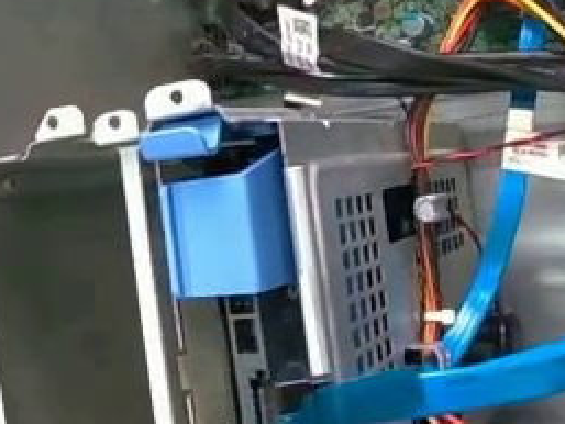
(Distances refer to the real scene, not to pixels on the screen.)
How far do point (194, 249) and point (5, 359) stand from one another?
6.7cm

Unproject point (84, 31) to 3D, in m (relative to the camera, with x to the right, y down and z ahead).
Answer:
(-0.062, -0.057, 0.276)

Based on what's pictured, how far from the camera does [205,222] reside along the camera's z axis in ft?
0.641

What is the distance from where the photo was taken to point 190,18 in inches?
13.45

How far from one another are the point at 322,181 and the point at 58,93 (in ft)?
0.315

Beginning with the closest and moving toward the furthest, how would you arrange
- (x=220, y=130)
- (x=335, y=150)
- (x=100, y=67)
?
(x=220, y=130) → (x=335, y=150) → (x=100, y=67)

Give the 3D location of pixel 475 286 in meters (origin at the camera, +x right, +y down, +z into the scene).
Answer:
(0.058, 0.022, 0.259)

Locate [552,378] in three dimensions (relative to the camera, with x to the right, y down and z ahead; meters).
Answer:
(0.049, 0.030, 0.157)

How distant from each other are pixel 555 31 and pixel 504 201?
0.167 ft

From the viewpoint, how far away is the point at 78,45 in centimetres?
27.3

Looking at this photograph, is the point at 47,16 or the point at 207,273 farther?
the point at 47,16

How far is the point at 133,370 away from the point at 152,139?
0.122m

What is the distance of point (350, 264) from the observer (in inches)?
8.55

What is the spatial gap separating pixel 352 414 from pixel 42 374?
0.127m

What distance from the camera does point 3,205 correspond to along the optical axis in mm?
229

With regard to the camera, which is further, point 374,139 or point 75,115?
point 374,139

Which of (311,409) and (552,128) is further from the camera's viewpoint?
(552,128)

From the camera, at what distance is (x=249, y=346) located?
0.199 m

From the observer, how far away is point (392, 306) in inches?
9.49

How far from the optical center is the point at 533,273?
319 mm

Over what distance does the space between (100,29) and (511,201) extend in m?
0.142

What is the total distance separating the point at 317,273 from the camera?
199 millimetres

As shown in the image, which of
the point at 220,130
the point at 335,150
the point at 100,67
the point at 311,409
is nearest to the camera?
the point at 311,409
